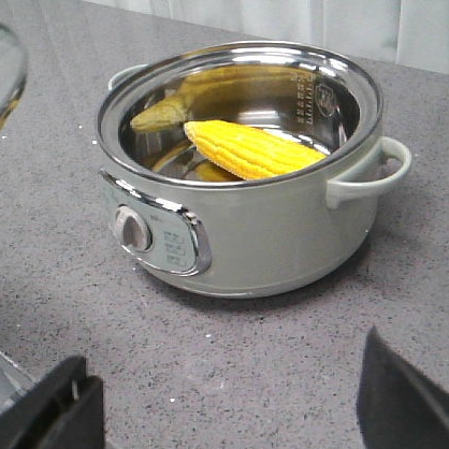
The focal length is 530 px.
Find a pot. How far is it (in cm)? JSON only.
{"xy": [228, 239], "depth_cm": 38.4}
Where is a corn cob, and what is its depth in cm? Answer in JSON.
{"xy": [237, 83], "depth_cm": 53.1}
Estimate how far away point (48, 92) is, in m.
0.803
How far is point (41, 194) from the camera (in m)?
0.608
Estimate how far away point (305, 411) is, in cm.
37.7
